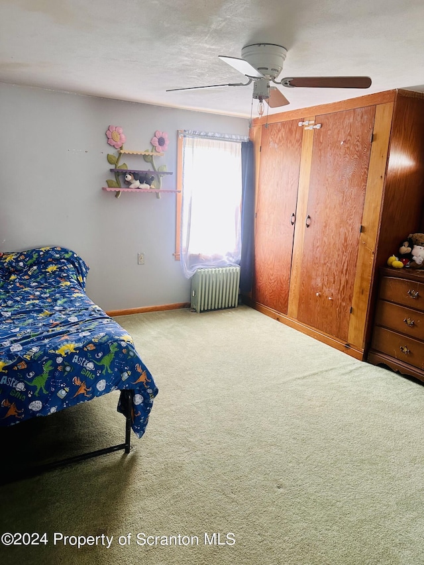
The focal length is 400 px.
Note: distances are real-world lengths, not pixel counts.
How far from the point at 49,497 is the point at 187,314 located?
2.82 meters

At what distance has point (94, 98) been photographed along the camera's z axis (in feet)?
12.4

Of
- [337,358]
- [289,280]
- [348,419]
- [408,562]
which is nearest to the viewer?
[408,562]

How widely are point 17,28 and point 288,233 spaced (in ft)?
9.66

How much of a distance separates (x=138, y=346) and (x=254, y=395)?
4.06 ft

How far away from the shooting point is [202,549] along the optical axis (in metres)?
1.62

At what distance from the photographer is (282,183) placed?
14.0 ft

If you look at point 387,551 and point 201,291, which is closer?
point 387,551

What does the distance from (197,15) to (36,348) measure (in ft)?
5.62

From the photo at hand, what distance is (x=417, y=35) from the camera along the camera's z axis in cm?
195

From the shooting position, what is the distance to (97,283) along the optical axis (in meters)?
4.16

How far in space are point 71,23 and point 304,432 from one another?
8.38 ft

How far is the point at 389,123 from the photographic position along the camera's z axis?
311 cm

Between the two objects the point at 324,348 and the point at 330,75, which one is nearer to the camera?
the point at 330,75

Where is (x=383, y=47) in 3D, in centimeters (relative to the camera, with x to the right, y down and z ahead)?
(92, -126, 213)

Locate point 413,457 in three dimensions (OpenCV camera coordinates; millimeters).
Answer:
(1128, 981, 2242)

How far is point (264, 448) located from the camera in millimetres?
2260

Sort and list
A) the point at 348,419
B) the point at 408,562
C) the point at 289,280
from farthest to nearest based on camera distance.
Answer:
the point at 289,280, the point at 348,419, the point at 408,562

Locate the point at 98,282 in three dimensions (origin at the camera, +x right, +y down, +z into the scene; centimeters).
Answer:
(-118, 0, 416)

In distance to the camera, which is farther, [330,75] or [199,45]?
[330,75]

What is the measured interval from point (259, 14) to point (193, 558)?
231 cm

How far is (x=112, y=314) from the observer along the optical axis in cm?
432

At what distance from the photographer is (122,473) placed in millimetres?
2012
